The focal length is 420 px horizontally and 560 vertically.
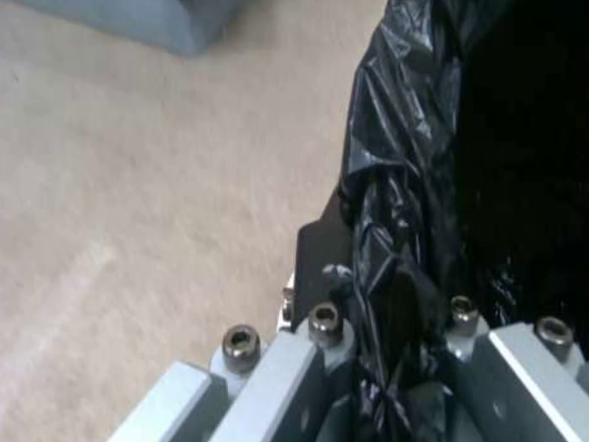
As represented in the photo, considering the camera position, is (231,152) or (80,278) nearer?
(80,278)

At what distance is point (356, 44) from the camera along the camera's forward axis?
0.777 metres

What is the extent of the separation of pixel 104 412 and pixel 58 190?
0.985ft

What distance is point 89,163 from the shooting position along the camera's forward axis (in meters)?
0.663

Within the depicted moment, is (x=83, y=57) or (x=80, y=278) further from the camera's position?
(x=83, y=57)

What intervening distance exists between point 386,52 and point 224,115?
0.607 metres

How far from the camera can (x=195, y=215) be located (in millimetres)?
595

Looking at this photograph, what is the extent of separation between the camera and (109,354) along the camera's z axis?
49.4cm

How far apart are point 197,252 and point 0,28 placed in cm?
67.0

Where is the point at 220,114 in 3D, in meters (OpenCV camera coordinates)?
(-0.123, -0.133, 0.703)

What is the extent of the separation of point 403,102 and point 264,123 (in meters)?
0.583

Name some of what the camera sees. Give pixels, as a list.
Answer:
- bag liner (412, 165)

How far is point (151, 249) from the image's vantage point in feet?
1.865

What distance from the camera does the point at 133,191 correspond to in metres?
0.627

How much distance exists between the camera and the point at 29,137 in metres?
0.704

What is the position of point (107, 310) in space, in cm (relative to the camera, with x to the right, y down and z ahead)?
(-23.1, 8.3, 52.6)

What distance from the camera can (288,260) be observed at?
0.543m

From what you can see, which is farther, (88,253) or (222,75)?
(222,75)
